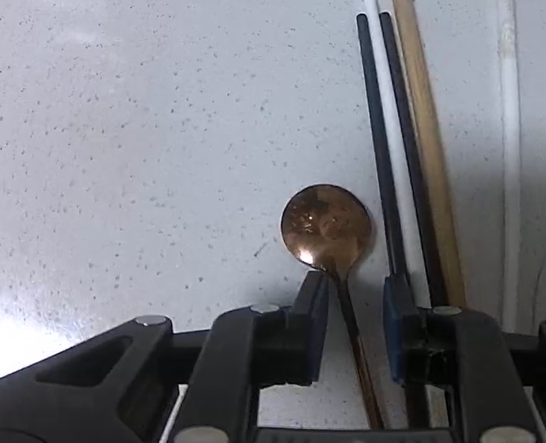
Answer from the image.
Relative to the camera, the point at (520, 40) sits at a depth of one hundred ninety-nine millimetres.
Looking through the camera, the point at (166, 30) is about one hundred ninety-two millimetres away.
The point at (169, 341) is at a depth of ninety-eight millimetres.
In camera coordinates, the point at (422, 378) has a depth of one hundred five millimetres.
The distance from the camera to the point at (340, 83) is one hundred ninety-two millimetres.
